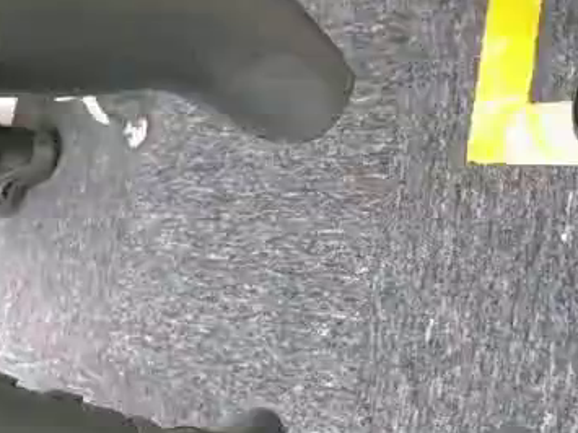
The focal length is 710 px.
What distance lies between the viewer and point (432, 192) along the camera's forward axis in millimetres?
799

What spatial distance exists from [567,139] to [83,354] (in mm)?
854

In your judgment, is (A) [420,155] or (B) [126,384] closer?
(A) [420,155]

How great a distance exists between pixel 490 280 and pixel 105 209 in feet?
2.377

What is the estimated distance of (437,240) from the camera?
782 mm

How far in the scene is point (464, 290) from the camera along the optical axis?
74.4 cm

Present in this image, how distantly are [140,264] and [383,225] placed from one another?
0.462 meters

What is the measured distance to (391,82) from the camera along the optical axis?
2.856 feet

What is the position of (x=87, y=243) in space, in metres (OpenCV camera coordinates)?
(-0.341, 0.049, 1.242)

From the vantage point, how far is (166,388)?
1038 millimetres

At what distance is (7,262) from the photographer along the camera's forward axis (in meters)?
1.415

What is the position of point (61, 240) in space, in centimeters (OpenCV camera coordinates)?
(-40.2, 4.5, 130.1)

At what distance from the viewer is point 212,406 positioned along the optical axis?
96.8 cm

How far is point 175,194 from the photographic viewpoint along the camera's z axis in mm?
1109

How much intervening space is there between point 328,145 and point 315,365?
28.2cm

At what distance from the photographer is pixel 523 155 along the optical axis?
0.730 meters

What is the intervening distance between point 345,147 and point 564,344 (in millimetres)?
376

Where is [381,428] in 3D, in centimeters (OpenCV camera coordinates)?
(10.6, 24.1, 77.6)

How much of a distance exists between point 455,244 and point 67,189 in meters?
0.798
